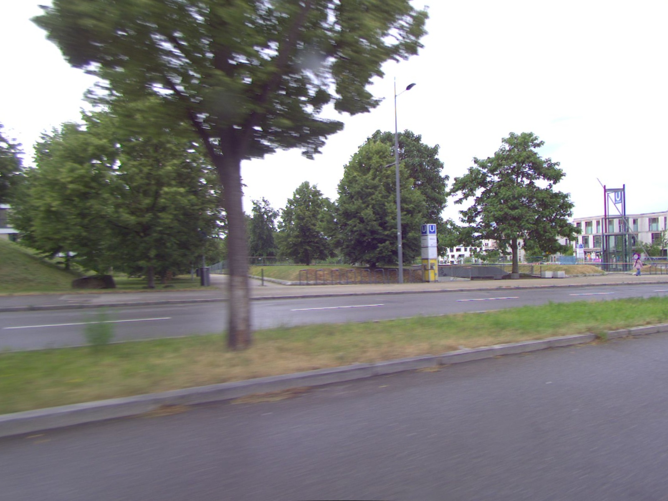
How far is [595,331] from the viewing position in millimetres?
7098

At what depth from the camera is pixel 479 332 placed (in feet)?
22.2

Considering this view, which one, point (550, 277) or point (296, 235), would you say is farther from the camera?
point (296, 235)

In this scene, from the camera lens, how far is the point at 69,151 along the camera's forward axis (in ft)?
51.7

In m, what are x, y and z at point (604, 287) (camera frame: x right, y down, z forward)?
(13.07, 1.70, 19.44)

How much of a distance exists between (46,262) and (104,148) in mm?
14125

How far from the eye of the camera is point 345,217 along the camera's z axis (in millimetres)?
27231

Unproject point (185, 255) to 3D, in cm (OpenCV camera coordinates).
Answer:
(-598, 18, 1678)

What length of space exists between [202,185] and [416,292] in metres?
9.34

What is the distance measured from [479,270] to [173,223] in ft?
100

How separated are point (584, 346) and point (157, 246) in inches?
578

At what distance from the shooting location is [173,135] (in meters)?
5.55

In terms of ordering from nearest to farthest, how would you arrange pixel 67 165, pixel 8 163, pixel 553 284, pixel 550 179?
pixel 67 165, pixel 8 163, pixel 553 284, pixel 550 179

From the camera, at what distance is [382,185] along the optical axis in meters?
28.2

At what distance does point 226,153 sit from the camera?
17.6 ft

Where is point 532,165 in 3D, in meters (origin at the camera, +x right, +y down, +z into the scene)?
(15.16, -6.22, 31.02)

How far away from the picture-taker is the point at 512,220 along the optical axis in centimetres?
2850

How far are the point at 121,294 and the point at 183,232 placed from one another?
3.98 metres

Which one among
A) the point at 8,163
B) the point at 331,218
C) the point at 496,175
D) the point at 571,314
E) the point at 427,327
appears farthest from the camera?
the point at 496,175

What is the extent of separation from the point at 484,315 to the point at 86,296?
459 inches

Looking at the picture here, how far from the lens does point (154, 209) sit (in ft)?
59.6

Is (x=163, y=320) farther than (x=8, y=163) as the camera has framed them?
No
